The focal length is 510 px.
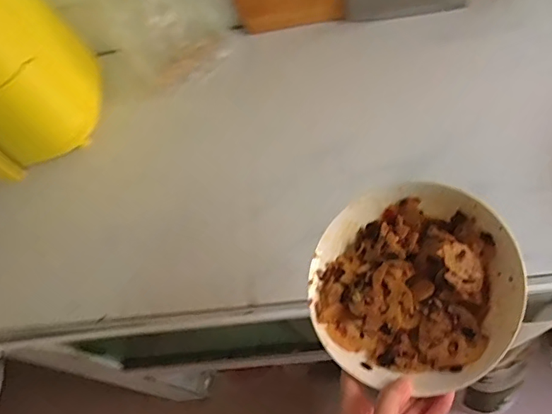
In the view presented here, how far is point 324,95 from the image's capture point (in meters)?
0.730

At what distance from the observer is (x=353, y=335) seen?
445mm

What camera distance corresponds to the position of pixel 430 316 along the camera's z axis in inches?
17.05

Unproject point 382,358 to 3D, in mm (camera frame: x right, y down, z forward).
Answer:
(95, 133, 432)

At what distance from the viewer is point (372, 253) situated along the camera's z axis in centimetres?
45.9

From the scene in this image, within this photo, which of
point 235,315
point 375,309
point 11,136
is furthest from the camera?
point 11,136

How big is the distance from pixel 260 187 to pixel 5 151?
0.367 meters

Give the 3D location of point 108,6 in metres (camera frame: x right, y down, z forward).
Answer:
(-0.222, -0.268, 0.735)

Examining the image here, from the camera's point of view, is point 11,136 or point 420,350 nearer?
point 420,350

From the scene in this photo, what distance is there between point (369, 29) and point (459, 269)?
48.2cm

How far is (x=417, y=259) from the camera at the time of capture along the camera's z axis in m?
0.447

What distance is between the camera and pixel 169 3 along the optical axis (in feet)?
2.662

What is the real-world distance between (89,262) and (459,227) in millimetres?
572

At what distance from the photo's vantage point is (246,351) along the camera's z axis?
3.364 ft

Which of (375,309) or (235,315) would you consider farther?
(235,315)

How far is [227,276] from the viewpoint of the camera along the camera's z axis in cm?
71.4

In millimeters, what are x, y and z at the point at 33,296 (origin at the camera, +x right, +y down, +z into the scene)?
(-357, 136, 792)

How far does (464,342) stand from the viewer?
40.9 centimetres

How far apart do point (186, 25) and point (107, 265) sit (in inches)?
15.48

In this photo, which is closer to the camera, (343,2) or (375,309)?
(375,309)

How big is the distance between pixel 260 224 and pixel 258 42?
285mm

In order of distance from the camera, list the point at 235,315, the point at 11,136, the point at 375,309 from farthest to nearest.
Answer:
1. the point at 11,136
2. the point at 235,315
3. the point at 375,309

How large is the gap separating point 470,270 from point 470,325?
0.047 m
